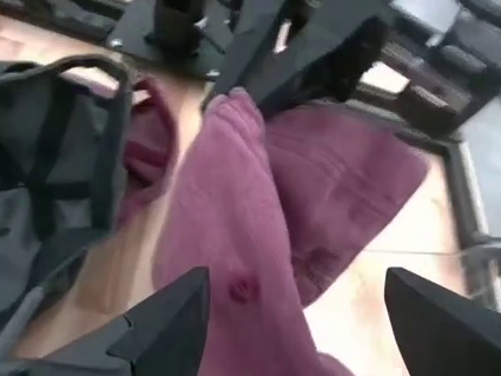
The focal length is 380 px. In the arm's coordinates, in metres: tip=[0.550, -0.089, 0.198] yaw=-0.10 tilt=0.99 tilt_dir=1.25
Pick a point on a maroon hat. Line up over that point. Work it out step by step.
Maroon hat: at (272, 224)
Spot straight below the gripper: (298, 278)
Error right in the image: about -0.008 m
Error up in the image: about 0.014 m
Image right, in the arm's axes = (cos(yaw), sin(yaw)) = (cos(-0.10), sin(-0.10)) = (0.995, -0.100)
Image up, in the arm's axes = (-sin(yaw), cos(yaw)) = (0.100, 0.995)
Move = error right * image right + error up * image up = -0.008 * (0.995, -0.100) + 0.014 * (0.100, 0.995) = (-0.007, 0.015) m
Goal = tip + move = (0.550, -0.089) + (-0.007, 0.015) = (0.543, -0.074) m
Length of the move = sqrt((-0.007)^2 + 0.015^2) = 0.017 m
Lined up before the move (within 0.02 m)? 0.017 < 0.02, so yes
